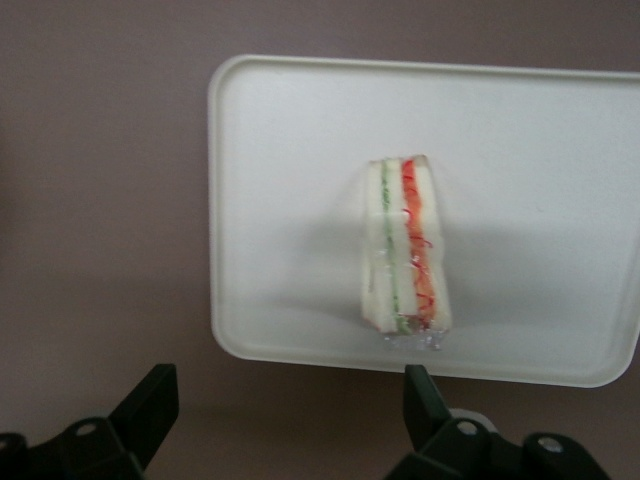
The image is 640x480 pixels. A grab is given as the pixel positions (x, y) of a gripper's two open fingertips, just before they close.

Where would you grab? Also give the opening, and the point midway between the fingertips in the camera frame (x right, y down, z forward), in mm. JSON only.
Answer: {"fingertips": [[355, 248], [451, 251]], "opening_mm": 80, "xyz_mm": [67, 4, 327]}

